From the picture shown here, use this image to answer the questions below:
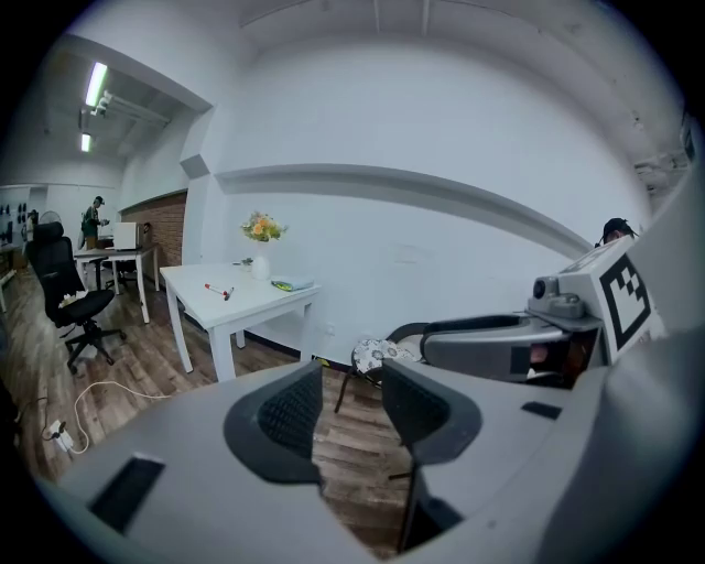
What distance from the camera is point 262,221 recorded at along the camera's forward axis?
2.206ft

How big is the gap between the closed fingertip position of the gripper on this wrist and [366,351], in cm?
92.6

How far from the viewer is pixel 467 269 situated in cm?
95.7

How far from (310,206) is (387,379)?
1.201 m

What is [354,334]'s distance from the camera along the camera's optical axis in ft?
3.878

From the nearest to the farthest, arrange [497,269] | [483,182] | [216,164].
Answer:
[483,182] → [497,269] → [216,164]

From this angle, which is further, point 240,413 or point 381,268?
point 381,268

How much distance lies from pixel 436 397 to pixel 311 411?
0.078 m

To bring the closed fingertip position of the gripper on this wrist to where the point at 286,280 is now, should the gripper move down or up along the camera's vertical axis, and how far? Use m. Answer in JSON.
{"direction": "up", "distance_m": 0.057}

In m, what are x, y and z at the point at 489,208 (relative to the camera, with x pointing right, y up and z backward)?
(0.887, 0.475, -0.861)

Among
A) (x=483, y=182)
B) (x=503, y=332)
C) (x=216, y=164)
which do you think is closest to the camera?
(x=503, y=332)

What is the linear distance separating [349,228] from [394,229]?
293 mm

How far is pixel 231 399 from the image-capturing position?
0.052m

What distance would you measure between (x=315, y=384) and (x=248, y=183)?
1.651m

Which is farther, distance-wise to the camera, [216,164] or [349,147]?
[216,164]

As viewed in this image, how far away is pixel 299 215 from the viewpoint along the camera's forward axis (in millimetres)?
1119

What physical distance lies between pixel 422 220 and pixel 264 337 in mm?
1591

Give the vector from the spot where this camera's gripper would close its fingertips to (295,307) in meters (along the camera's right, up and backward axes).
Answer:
(-0.272, -0.068, -0.615)

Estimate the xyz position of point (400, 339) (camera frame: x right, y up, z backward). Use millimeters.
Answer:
(320, -407, -1092)

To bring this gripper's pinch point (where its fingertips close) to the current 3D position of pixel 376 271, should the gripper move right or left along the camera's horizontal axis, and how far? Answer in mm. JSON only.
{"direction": "right", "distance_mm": 136}

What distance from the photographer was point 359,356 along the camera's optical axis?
2.906 feet

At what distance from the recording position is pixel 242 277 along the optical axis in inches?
31.47

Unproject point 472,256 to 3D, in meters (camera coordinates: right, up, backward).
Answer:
(0.760, 0.162, -0.937)

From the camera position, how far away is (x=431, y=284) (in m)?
1.021

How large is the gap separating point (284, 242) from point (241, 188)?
69.9 centimetres

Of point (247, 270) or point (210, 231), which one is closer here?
point (247, 270)

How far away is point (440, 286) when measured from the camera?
1.011 metres
